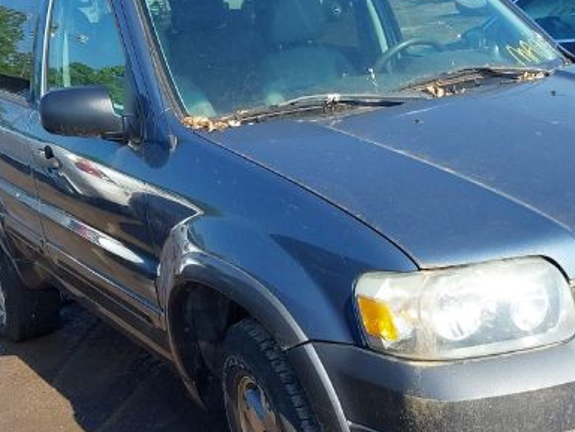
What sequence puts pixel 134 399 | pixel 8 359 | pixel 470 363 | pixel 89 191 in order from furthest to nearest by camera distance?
pixel 8 359
pixel 134 399
pixel 89 191
pixel 470 363

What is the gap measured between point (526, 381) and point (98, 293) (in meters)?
2.18

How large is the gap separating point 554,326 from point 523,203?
13.5 inches

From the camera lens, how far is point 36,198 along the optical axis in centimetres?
442

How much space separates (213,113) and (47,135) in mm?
1087

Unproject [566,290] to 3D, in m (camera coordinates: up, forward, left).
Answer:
(-0.18, 2.32, -0.67)

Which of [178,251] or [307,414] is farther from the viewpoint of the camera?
[178,251]

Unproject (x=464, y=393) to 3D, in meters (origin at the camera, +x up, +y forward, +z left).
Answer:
(-0.41, 2.25, -0.41)

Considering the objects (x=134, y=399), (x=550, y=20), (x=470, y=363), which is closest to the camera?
(x=470, y=363)

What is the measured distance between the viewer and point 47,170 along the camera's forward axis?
4.20m

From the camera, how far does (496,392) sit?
88.7 inches

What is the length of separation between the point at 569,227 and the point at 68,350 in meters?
3.51

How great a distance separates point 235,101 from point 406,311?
1317 millimetres

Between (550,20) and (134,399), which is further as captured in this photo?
(550,20)

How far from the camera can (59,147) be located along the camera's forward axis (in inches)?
159

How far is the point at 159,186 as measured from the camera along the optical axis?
3232 mm

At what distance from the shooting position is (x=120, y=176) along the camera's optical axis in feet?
11.5

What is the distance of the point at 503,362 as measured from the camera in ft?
7.50

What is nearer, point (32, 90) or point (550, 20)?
point (32, 90)

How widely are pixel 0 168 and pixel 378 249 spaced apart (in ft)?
9.65

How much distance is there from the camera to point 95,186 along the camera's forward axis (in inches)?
147

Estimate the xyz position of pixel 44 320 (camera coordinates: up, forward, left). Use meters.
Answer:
(-0.55, 5.43, 1.28)

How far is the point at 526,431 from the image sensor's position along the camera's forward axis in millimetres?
2265
